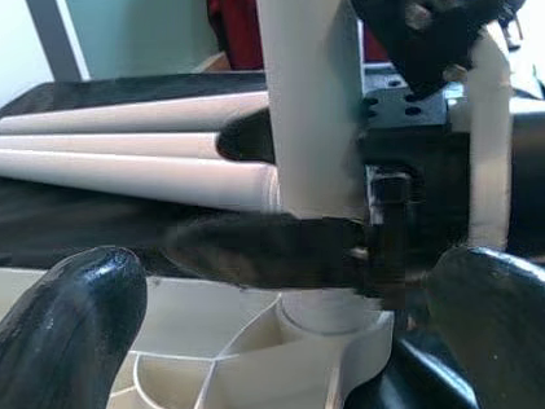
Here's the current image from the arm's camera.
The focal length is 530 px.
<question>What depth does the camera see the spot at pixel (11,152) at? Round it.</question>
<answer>45 centimeters</answer>
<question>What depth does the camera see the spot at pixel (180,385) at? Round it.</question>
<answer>22 centimeters</answer>
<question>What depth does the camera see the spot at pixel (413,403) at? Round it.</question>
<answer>22 centimeters</answer>
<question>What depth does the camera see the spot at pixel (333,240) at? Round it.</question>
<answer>17 centimeters</answer>
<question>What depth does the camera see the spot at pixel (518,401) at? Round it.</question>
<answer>8 centimeters</answer>
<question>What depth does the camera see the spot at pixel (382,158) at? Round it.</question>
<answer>17 centimeters</answer>
